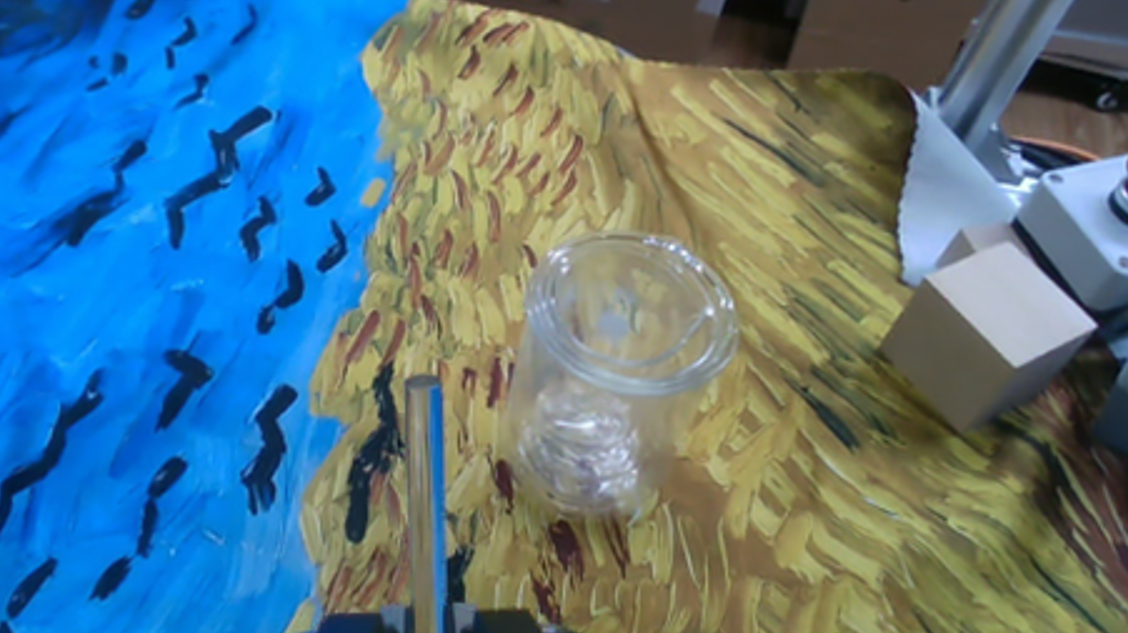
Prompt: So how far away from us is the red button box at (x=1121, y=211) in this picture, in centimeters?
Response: ~56.4 centimeters

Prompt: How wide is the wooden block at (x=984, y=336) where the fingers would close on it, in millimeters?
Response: ~81 millimeters

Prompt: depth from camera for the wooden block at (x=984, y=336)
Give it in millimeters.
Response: ~522 millimeters

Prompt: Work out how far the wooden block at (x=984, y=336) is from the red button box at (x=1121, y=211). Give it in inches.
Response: ~4.5 inches

